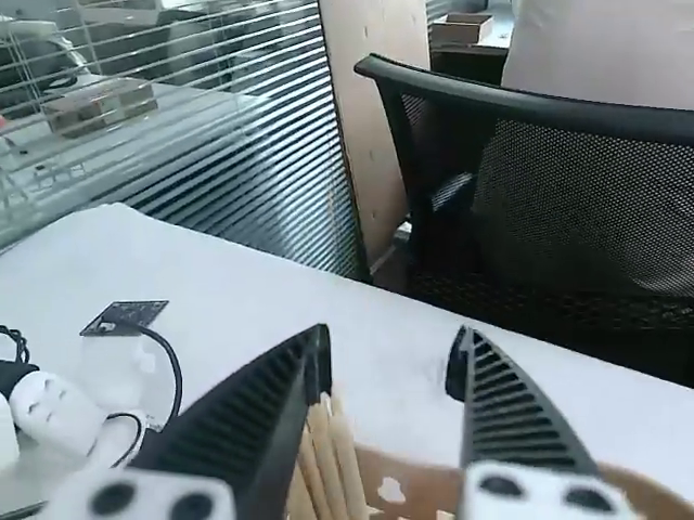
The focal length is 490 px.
more remote of the surface at (17, 477) and the surface at (280, 398):
The surface at (17, 477).
